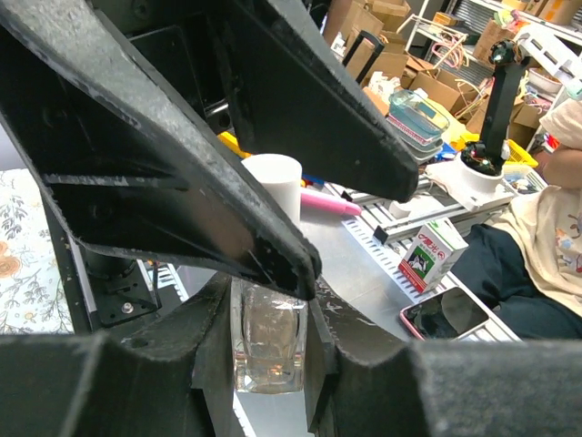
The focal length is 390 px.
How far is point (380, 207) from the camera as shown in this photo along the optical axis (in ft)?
2.743

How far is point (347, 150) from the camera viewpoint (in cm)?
11.3

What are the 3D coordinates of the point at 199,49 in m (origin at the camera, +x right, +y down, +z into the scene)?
(-0.032, -0.058, 0.134)

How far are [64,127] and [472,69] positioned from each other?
3955mm

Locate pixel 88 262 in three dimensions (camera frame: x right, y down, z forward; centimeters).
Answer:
(-28.1, 6.1, 52.9)

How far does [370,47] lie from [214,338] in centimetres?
180.8

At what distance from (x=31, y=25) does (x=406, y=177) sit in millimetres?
93

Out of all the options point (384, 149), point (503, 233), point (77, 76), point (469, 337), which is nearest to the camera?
point (77, 76)

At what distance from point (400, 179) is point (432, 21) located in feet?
15.237

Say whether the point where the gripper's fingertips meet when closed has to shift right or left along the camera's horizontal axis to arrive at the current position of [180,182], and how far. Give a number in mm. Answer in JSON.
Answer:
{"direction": "left", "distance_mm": 17}

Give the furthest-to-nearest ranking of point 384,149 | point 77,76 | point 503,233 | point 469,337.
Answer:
point 503,233
point 469,337
point 384,149
point 77,76

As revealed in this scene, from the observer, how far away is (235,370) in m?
0.115

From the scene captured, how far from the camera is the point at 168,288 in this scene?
56.1 cm

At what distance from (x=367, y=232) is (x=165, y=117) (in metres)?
0.703

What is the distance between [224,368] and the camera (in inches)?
3.72

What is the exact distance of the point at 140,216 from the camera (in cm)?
11.5

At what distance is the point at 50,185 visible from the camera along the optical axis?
107 millimetres

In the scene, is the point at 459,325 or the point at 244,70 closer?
the point at 244,70

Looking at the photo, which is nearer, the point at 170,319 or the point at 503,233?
the point at 170,319

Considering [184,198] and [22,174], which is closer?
[184,198]

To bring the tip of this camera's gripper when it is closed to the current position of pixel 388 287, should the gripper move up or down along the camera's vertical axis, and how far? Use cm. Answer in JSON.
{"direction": "down", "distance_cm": 9.6}

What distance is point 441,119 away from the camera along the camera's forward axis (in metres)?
2.553

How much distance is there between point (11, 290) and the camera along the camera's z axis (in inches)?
19.68

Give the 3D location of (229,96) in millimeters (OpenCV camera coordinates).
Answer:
(-22, -43, 137)

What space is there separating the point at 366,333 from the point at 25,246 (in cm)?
62.7

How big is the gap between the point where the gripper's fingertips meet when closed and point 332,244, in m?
0.574

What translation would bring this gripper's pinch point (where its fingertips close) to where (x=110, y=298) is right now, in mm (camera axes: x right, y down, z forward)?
(-235, 87, 366)
